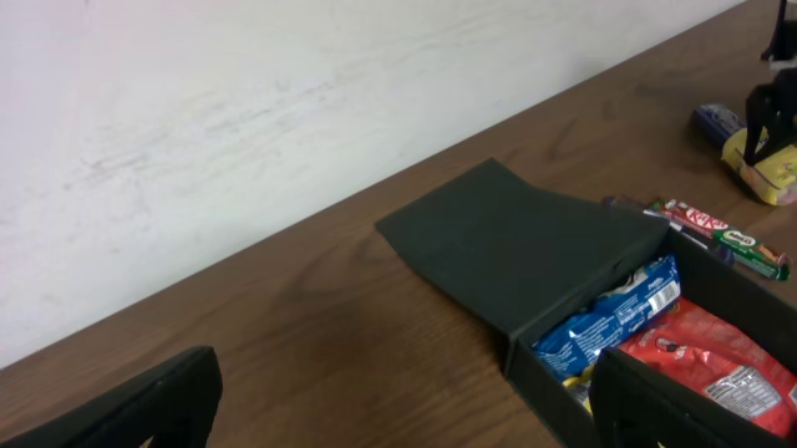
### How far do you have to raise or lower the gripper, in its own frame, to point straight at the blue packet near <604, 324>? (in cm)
The gripper should go 16.4 cm down.

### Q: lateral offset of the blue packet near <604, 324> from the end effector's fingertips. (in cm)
Close to 18.0 cm right.

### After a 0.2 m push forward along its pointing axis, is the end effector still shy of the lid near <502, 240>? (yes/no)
yes

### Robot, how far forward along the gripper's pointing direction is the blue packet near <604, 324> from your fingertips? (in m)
The blue packet near <604, 324>: 0.210 m.

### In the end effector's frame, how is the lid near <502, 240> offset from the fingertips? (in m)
Go 0.113 m right, 0.144 m down and 0.329 m forward.

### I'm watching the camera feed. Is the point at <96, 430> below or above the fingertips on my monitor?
The point at <96, 430> appears below the fingertips in the 2D image.

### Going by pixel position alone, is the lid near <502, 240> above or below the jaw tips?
The lid near <502, 240> appears above the jaw tips in the picture.

